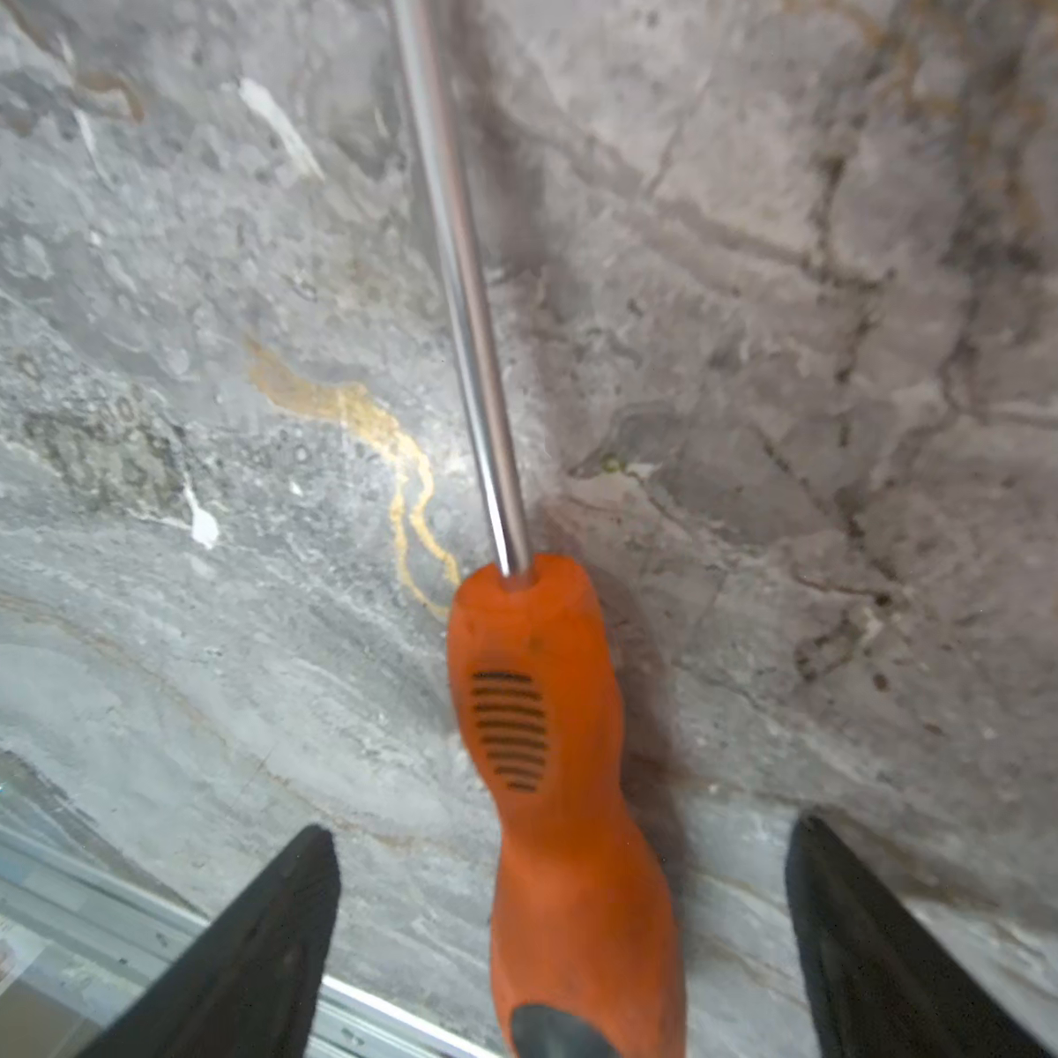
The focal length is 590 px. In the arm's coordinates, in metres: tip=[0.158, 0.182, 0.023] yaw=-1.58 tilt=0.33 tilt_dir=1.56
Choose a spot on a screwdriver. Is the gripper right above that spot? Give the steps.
Screwdriver: at (585, 960)
Where the gripper would land: (580, 787)
Error right in the image ≈ 0.008 m
Error up in the image ≈ -0.003 m
Image right, in the arm's axes = (cos(yaw), sin(yaw)) = (cos(-1.58), sin(-1.58)) = (-0.009, -1.000)
Image up, in the arm's axes = (-sin(yaw), cos(yaw)) = (1.000, -0.009)
Move = error right × image right + error up × image up = 0.008 × (-0.009, -1.000) + (-0.003) × (1.000, -0.009) = (-0.003, -0.008) m
New position = tip + move = (0.158, 0.182) + (-0.003, -0.008) = (0.155, 0.174) m
Distance to move = √((-0.003)² + (-0.008)²) = 0.009 m
Lined up (within 0.02 m)? 0.009 < 0.02, so yes
